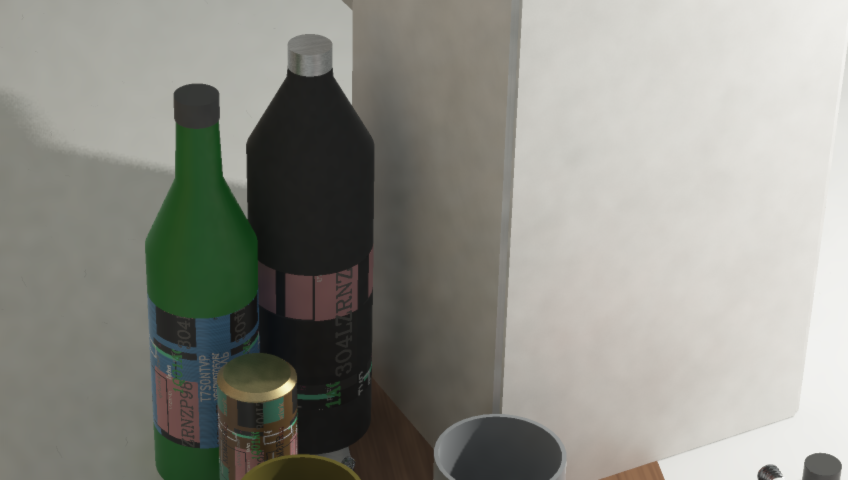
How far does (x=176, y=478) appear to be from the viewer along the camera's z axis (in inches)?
66.92

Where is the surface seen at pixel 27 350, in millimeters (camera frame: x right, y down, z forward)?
(-303, 84, 1839)

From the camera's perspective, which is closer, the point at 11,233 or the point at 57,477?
the point at 57,477

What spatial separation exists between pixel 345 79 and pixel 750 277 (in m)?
0.620

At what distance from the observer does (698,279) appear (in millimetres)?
1667

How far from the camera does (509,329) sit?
160.4 cm

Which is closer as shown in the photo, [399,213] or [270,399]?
[270,399]

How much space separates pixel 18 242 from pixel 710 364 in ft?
1.955

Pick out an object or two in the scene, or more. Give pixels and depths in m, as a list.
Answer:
- bottle [316,245]: 1.640 m

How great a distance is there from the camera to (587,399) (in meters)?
1.674

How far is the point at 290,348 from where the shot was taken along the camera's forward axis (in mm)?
1689

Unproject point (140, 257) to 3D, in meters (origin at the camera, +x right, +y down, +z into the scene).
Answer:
(-0.229, 0.014, 1.951)

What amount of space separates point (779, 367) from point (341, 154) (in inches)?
14.75

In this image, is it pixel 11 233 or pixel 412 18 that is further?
pixel 11 233

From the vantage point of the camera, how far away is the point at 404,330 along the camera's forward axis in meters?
1.742

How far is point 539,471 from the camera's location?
162.4 centimetres

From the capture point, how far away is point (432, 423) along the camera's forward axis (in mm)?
1737

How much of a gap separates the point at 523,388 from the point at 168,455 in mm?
258
